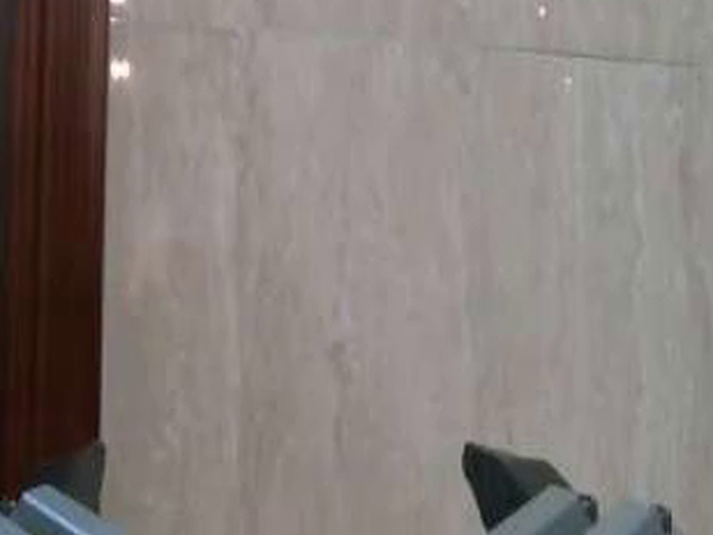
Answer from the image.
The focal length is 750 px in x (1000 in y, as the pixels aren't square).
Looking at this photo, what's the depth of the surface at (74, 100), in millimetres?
About 433 millimetres.
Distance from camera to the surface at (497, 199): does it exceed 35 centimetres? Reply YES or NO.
YES.
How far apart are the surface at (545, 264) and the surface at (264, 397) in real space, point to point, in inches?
About 8.3 inches.
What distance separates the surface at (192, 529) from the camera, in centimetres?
About 45.9 centimetres.
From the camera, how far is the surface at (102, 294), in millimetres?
About 429 millimetres.
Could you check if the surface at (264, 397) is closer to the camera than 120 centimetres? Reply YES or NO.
YES.
